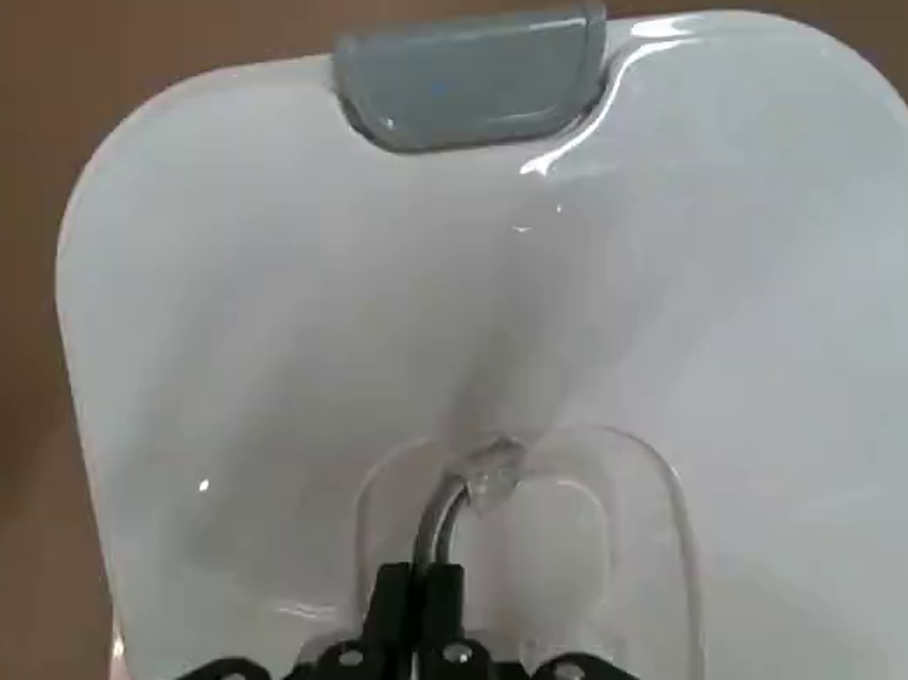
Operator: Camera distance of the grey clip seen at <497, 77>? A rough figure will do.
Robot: 0.16m.
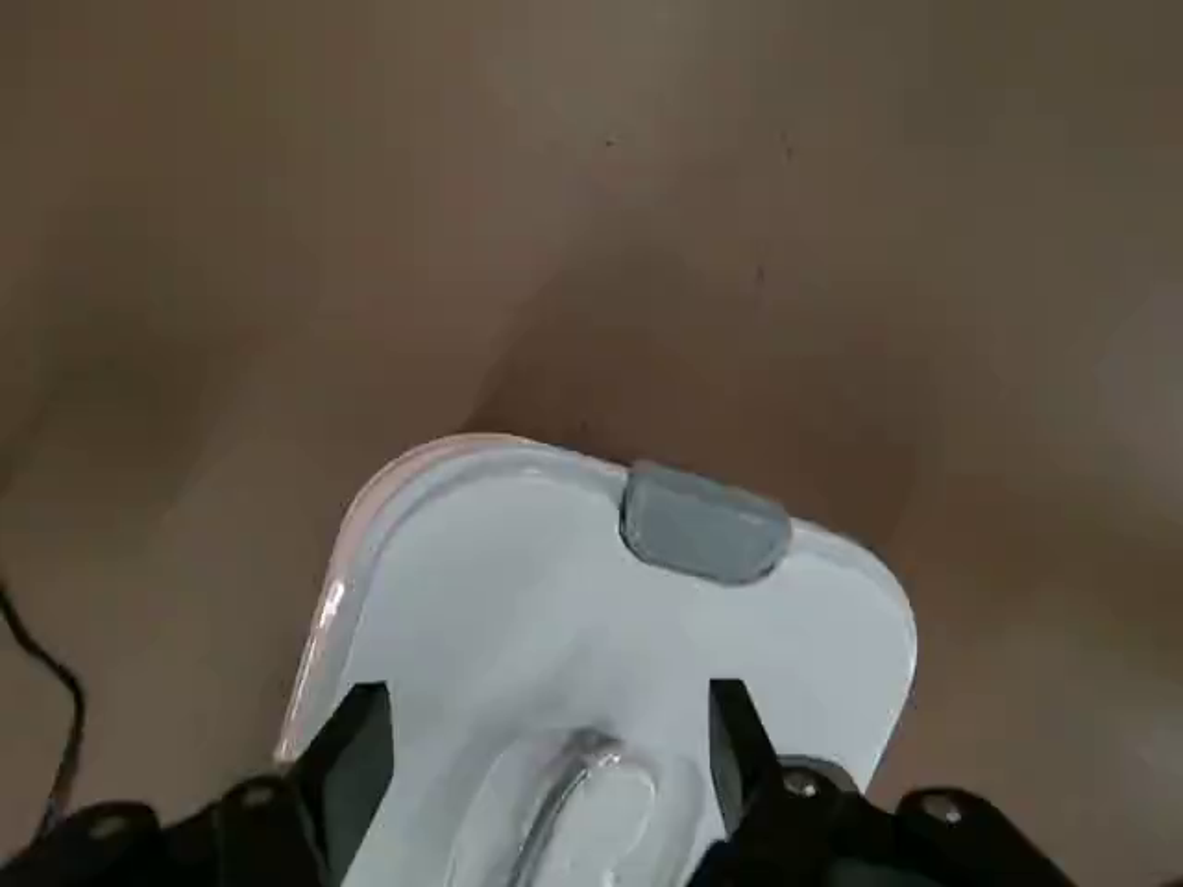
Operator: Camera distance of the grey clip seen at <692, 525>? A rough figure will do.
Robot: 0.27m.
